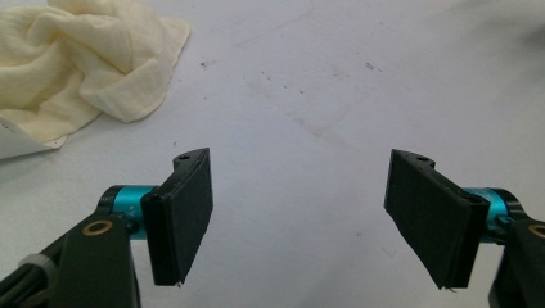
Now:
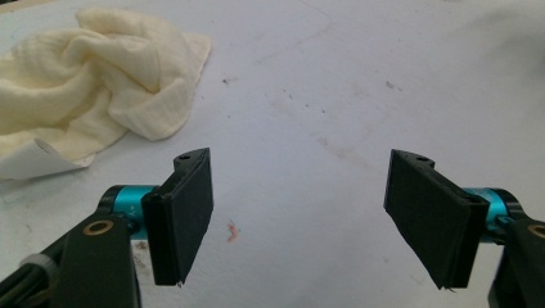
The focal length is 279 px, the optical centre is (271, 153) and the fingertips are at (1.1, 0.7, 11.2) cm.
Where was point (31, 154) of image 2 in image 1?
out of view
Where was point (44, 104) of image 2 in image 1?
[8, 84]
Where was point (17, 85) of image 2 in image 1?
out of view
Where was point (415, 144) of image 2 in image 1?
[394, 122]
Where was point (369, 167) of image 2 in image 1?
[346, 145]
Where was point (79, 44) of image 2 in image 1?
[44, 21]
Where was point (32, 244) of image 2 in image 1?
out of view
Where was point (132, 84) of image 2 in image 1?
[104, 65]
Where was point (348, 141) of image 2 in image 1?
[326, 120]
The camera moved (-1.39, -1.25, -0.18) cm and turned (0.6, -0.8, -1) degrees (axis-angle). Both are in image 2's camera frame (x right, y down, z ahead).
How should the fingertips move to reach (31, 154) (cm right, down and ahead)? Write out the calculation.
In image 1: out of view, so can't triangulate
Depth by eye ≈ 15.6 cm
Right of the camera ≈ -13.6 cm
Down from the camera ≈ 0.1 cm
From the fingertips = (right, down, depth) - fingertips = (-13.6, 0.1, 15.6) - (1.1, 0.7, 11.2) = (-14.7, -0.6, 4.4) cm
Between the fingers? no
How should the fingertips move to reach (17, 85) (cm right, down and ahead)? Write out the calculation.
In image 1: out of view, so can't triangulate
Depth by eye ≈ 17.4 cm
Right of the camera ≈ -16.0 cm
Down from the camera ≈ -4.3 cm
From the fingertips = (right, down, depth) - fingertips = (-16.0, -4.3, 17.4) - (1.1, 0.7, 11.2) = (-17.1, -5.0, 6.2) cm
Between the fingers? no
